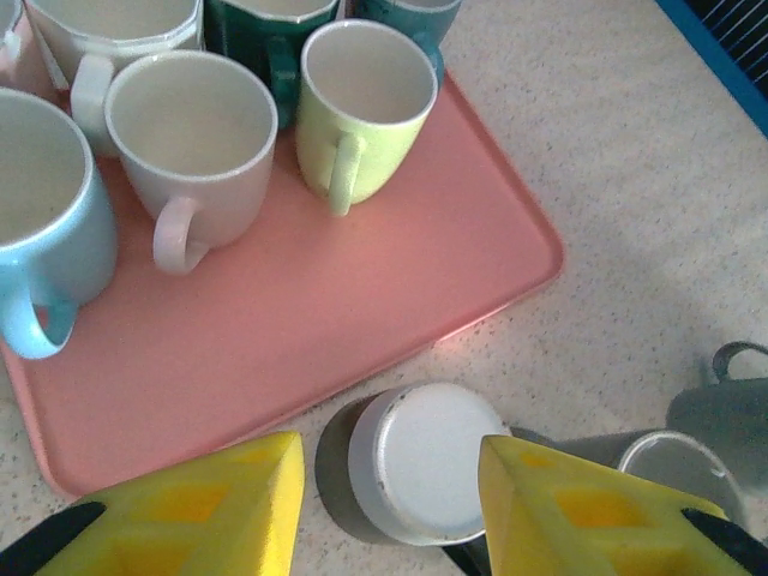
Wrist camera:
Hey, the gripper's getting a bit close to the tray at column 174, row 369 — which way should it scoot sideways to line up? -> Left
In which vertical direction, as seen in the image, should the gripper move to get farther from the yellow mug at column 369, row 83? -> Down
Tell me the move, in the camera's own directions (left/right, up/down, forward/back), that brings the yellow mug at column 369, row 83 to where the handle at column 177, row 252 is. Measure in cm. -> Left: 8.9 centimetres, down: 11.2 centimetres, back: 7.3 centimetres
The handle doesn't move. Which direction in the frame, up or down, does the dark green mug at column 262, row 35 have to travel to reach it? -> Down
